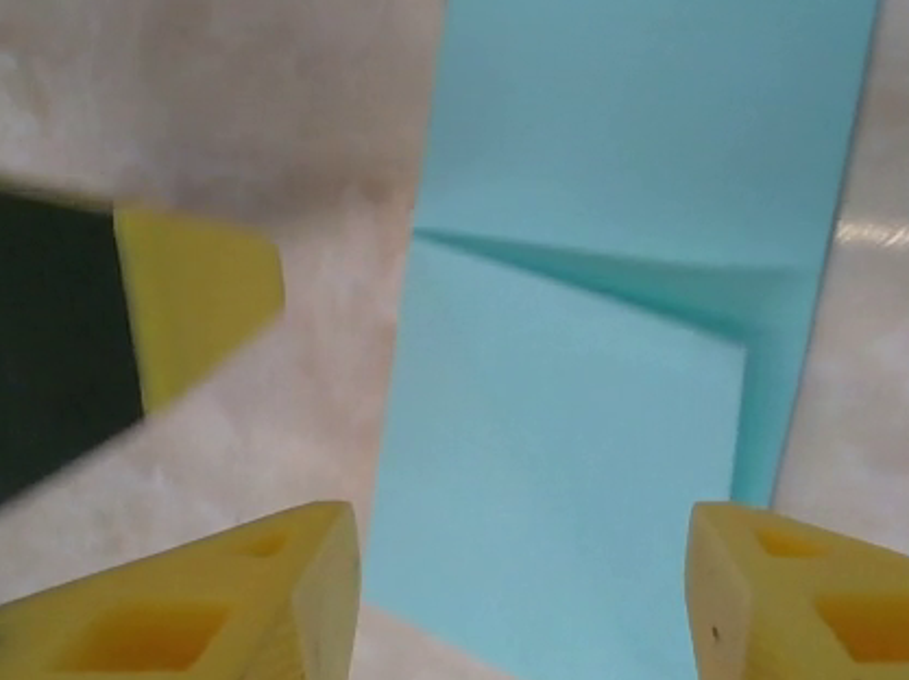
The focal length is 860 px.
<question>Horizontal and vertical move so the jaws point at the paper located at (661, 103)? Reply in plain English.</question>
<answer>It needs 0.029 metres to the right and 0.018 metres up.</answer>
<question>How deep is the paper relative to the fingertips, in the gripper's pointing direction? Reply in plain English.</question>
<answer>Around 0.099 metres forward.</answer>
